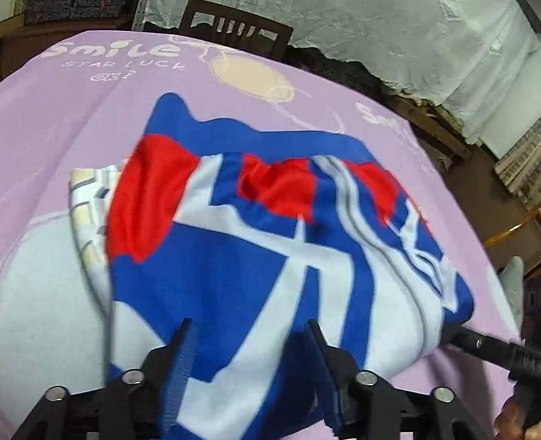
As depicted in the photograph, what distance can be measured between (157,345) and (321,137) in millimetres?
231

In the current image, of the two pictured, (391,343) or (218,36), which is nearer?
(391,343)

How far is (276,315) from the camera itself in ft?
0.393

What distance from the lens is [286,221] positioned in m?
0.165

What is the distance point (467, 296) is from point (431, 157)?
1397 mm

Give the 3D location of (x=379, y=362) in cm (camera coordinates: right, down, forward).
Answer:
(6.1, 7.4, 12.4)

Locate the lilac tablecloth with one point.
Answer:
[5, 142]

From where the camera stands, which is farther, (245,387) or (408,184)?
(408,184)

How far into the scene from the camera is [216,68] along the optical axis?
402 mm

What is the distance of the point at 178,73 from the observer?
13.43 inches

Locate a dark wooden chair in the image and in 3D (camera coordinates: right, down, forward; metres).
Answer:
[235, 26], at (-0.094, -0.628, 0.714)

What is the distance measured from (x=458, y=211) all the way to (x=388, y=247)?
461mm

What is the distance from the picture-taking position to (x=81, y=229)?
13.0 cm

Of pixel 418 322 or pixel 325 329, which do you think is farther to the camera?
pixel 418 322

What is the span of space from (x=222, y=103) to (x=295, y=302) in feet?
0.925

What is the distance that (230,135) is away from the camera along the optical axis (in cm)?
20.2

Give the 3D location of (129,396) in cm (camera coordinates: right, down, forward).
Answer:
(-3.8, 4.7, 5.6)

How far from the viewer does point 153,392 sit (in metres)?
0.061

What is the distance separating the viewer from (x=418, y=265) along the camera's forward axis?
190mm
